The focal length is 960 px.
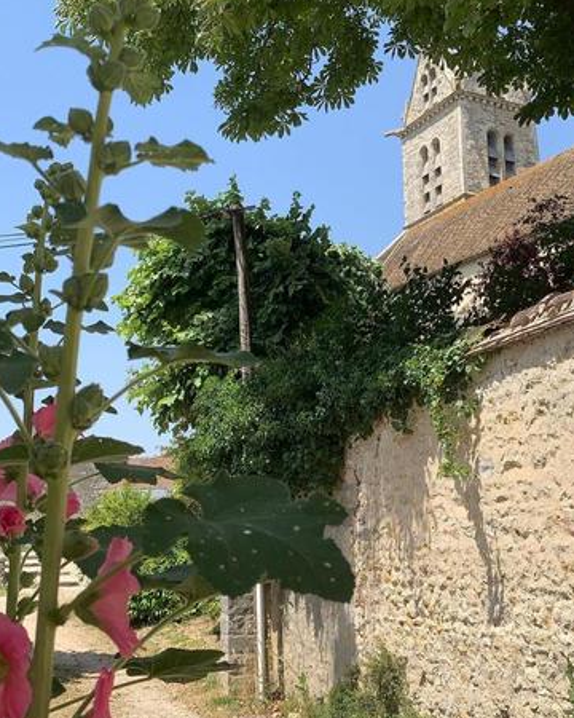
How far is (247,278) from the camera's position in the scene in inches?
470

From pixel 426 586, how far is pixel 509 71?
5801mm

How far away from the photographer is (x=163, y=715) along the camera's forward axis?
9.65 metres

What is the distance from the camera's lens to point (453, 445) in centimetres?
679

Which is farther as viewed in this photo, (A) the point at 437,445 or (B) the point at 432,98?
(B) the point at 432,98

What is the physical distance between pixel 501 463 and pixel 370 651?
8.64 ft

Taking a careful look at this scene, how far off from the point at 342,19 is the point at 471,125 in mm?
28121

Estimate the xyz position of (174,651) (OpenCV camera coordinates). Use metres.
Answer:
(-0.15, 0.38, 1.24)

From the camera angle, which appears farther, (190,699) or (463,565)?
(190,699)

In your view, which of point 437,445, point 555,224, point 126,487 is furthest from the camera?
point 126,487

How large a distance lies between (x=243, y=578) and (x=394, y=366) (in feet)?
21.6

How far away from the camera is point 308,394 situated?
29.3 feet

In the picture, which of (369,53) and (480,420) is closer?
(480,420)

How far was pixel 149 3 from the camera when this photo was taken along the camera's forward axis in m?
1.10

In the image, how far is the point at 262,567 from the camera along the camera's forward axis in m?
0.83

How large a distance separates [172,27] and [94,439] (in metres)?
8.37

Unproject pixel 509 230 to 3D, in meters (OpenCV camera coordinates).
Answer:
(4.53, -2.61, 19.58)

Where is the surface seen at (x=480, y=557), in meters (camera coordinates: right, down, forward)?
(1.32, 1.35, 6.48)

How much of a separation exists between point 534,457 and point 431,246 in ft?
63.1

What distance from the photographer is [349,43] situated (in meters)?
10.2

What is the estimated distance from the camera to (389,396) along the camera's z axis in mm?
7559

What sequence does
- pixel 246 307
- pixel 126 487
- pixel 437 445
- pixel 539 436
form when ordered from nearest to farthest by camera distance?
pixel 539 436 < pixel 437 445 < pixel 246 307 < pixel 126 487

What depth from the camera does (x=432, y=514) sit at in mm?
7158
